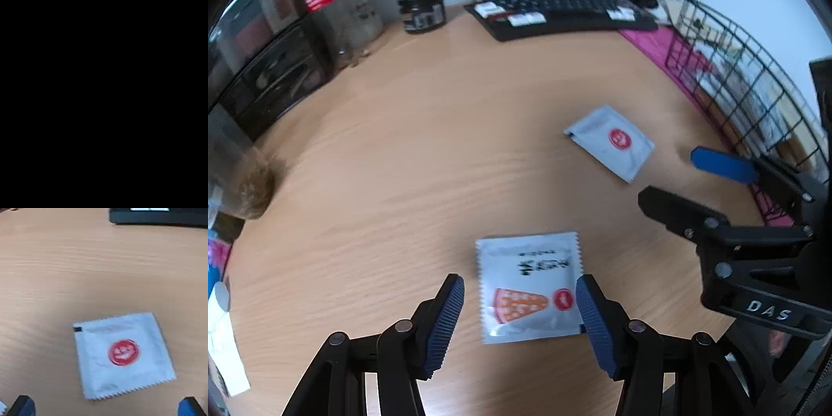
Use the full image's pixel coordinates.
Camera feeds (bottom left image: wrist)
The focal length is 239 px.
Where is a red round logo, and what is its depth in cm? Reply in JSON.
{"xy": [124, 353], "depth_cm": 17.3}
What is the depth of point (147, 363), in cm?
16.6
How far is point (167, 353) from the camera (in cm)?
16.9
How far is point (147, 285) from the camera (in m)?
0.212
